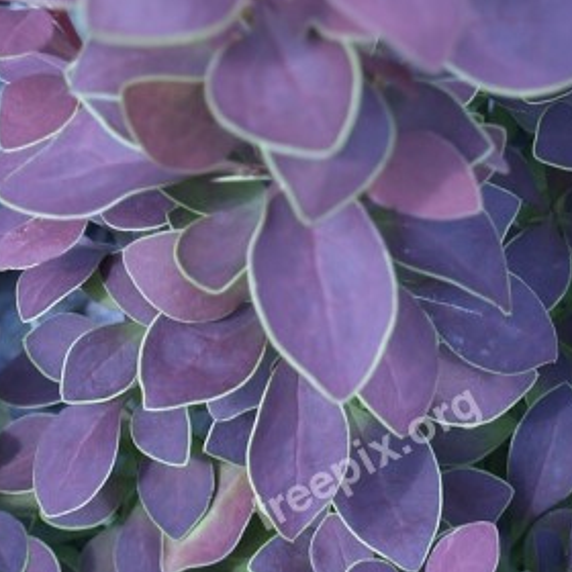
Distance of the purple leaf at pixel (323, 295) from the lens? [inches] 9.7 in
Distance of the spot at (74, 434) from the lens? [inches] 12.6 in
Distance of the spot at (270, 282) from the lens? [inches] 9.7 in
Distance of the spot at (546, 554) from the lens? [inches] 13.0 in
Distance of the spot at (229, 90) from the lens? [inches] 9.0 in
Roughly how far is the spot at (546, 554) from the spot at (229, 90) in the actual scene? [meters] 0.122 m
